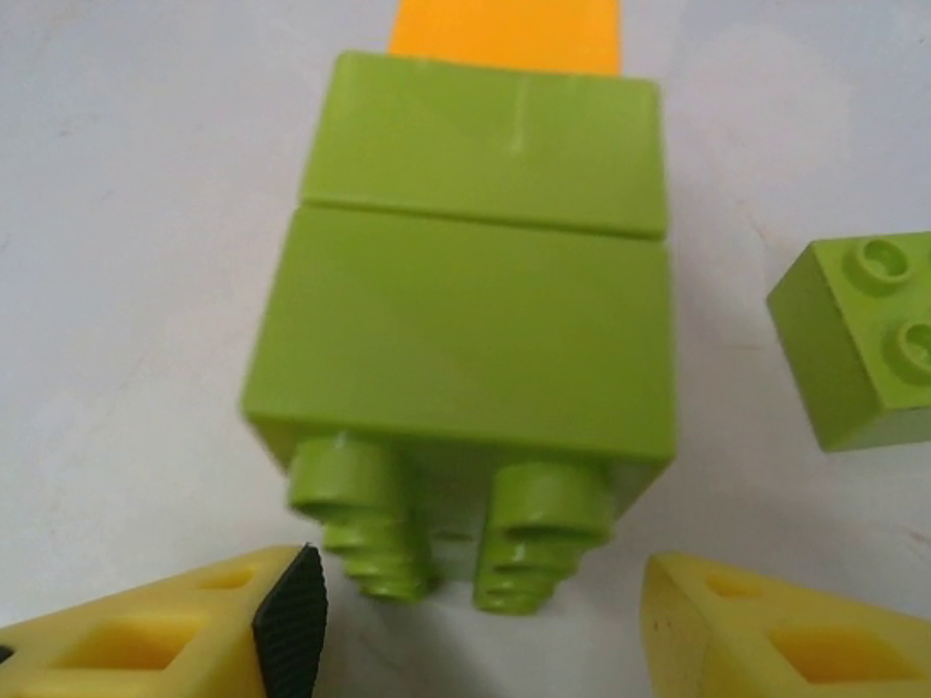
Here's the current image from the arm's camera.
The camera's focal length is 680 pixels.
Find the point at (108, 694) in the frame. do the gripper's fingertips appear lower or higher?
higher
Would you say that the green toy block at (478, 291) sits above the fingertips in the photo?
yes
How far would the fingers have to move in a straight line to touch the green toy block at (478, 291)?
~5.3 centimeters
